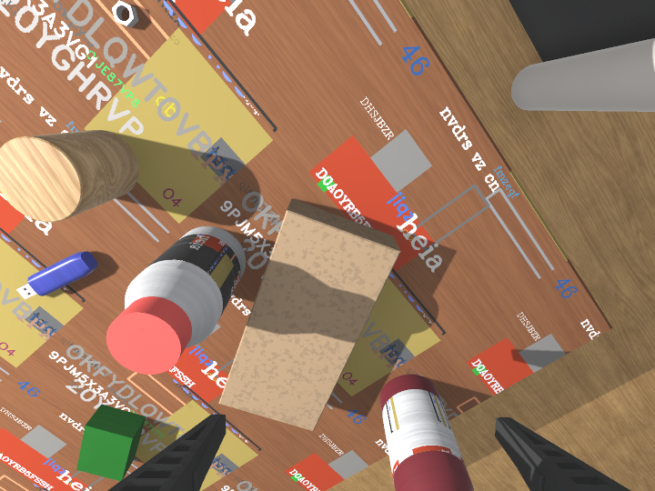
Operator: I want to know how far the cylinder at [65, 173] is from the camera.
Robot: 16.1 cm
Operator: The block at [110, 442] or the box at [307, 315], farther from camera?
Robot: the block
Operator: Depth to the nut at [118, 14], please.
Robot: 18.3 cm
